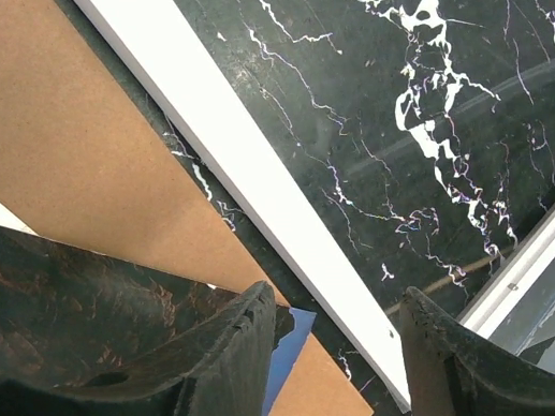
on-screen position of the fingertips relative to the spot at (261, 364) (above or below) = Above
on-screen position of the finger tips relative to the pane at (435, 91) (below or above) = Below
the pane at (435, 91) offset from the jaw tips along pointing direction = 5.9 inches
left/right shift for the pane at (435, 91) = Right 2.2 inches
